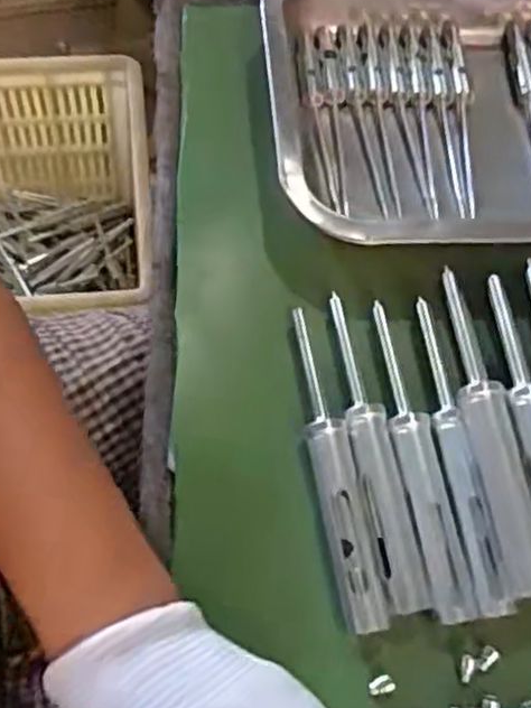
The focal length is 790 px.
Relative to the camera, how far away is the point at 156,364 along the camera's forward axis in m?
0.384

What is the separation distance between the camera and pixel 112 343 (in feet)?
1.662

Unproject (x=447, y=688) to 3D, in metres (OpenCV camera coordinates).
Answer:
(0.073, 0.135, 0.318)

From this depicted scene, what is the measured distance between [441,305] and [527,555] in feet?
0.417

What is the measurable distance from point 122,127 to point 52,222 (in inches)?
5.87

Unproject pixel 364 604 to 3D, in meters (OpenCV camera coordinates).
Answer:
(0.039, 0.100, 0.315)

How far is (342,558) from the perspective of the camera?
32.3cm

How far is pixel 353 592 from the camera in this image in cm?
31.7

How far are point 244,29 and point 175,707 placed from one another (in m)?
0.372

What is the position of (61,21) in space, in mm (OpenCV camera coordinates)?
(-315, -508, 1196)

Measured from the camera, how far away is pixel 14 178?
0.987m

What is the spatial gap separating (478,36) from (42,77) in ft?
1.762

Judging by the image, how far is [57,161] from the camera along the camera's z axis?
0.972 meters

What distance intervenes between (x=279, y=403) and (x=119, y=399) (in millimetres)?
137

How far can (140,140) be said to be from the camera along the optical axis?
33.13 inches

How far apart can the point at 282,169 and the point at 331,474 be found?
14.7 centimetres

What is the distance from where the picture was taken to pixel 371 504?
33.6 cm

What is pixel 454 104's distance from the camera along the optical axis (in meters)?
0.450
